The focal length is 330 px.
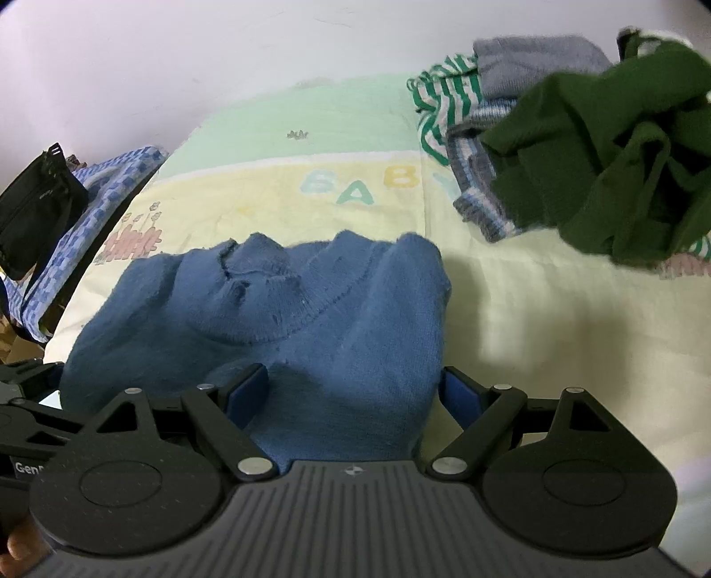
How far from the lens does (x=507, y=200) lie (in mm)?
234

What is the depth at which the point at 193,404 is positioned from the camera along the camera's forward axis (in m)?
0.079

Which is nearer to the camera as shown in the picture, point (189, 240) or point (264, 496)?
point (264, 496)

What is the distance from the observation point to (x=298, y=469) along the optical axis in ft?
0.184

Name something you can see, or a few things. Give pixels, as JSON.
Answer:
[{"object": "black pouch", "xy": [36, 209]}]

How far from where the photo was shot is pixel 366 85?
1.498ft

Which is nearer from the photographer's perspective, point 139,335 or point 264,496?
point 264,496

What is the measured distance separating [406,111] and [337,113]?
0.096 m

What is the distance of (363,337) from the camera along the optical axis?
0.471 ft

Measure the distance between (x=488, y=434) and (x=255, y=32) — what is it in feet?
1.989

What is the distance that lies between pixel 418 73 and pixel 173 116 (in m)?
0.512

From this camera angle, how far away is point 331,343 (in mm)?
149

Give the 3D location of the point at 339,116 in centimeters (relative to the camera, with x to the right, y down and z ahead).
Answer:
(-2.1, -23.5, 41.0)

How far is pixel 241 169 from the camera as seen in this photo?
37.7cm

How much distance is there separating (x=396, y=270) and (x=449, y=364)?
0.250ft

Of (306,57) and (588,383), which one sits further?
(306,57)

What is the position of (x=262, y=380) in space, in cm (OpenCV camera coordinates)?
(-3.7, 3.6, 12.5)

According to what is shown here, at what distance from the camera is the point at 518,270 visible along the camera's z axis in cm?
22.8
